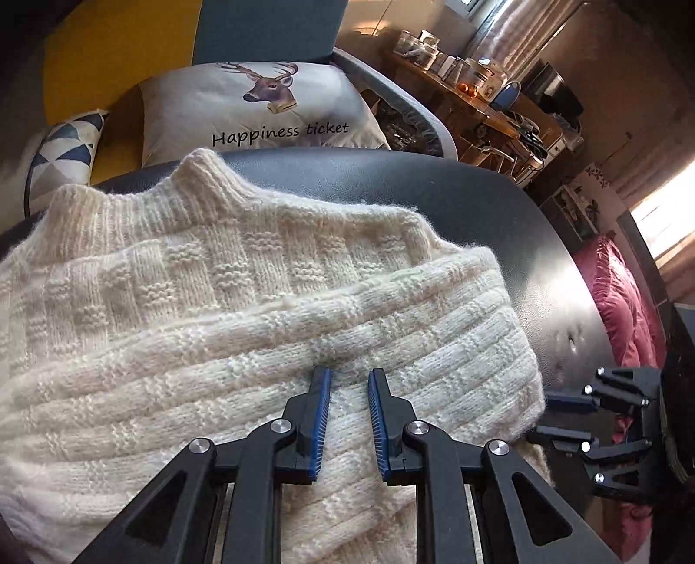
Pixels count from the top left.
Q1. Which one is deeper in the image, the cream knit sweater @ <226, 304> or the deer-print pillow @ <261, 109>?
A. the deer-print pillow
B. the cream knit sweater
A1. A.

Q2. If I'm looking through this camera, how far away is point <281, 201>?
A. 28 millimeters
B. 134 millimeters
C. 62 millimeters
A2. B.

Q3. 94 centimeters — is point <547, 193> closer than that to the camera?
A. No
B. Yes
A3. A.

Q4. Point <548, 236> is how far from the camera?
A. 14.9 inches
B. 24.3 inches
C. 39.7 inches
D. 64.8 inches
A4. A.

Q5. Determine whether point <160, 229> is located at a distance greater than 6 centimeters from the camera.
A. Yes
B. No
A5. A.

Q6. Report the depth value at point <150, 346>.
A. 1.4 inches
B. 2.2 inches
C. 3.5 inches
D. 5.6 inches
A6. C.

